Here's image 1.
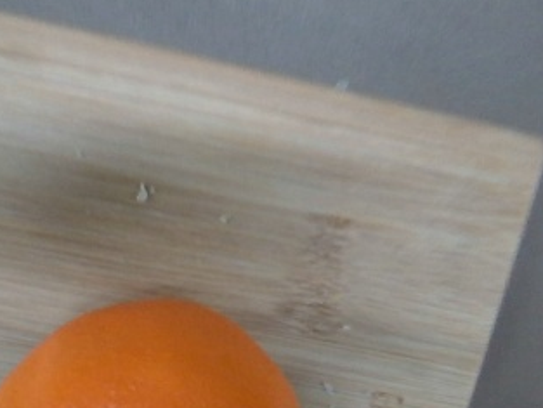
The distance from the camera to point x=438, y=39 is 20.2 cm.
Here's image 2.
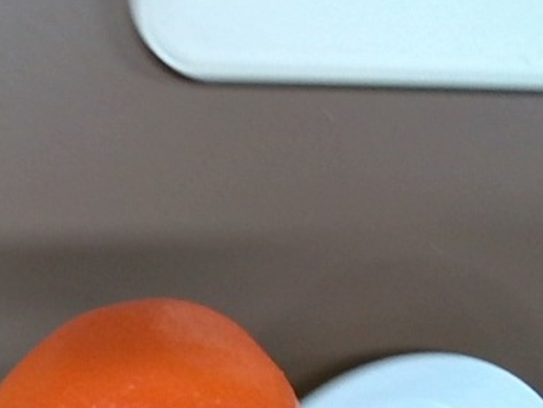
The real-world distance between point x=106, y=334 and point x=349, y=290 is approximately 23.6 cm.
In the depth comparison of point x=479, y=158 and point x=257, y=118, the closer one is point x=257, y=118.
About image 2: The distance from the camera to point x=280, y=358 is 35.0 cm.
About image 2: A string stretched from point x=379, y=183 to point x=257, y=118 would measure 7.5 cm.
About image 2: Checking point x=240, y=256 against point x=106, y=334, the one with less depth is point x=106, y=334.
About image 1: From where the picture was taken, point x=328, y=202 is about 19.3 cm away.
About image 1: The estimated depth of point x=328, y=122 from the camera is 18.9 cm.
